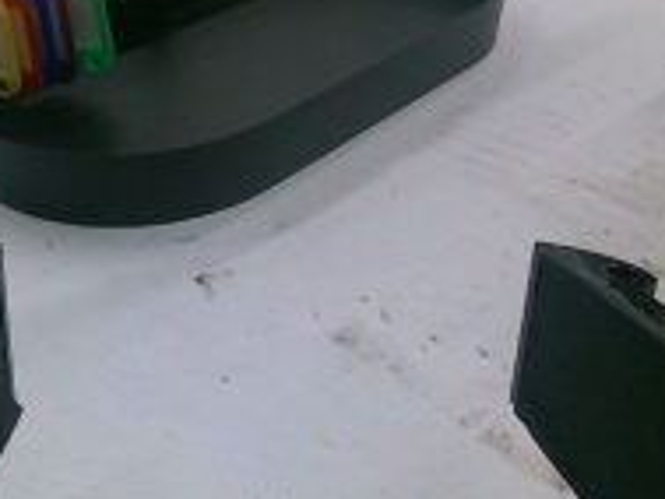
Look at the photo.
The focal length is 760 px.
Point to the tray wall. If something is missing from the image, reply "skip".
[188, 163]

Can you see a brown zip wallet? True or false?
false

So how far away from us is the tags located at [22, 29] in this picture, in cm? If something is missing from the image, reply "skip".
29.6 centimetres

